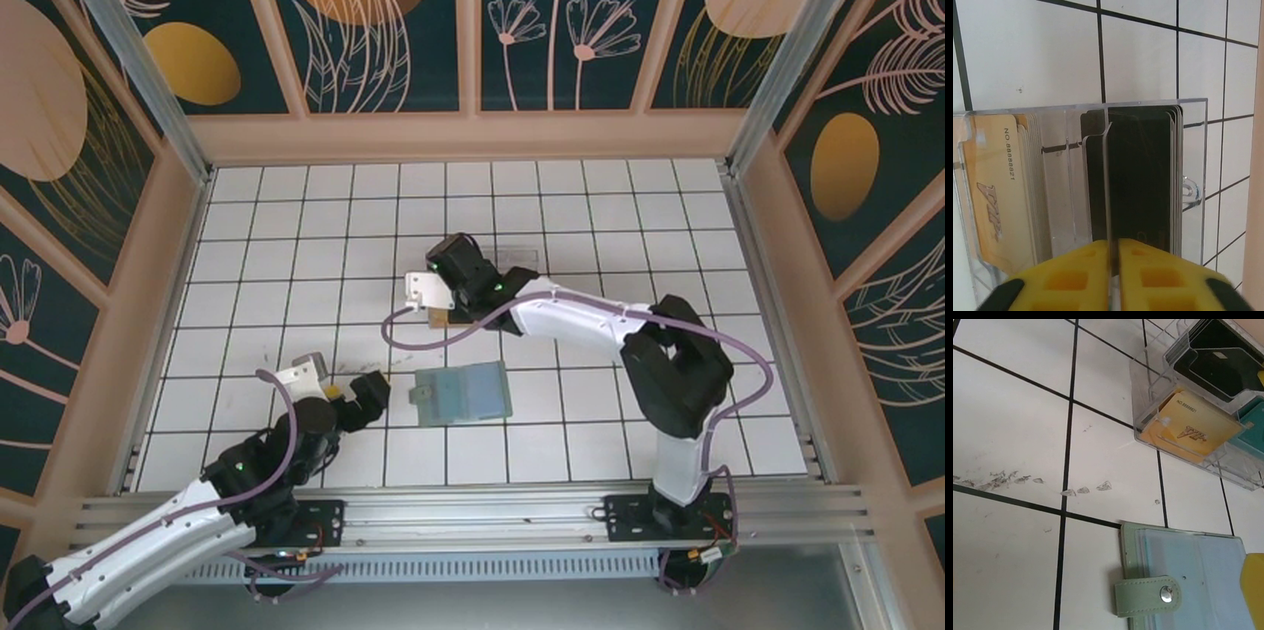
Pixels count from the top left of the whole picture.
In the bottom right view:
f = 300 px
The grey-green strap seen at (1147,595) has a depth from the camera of 18.4cm.
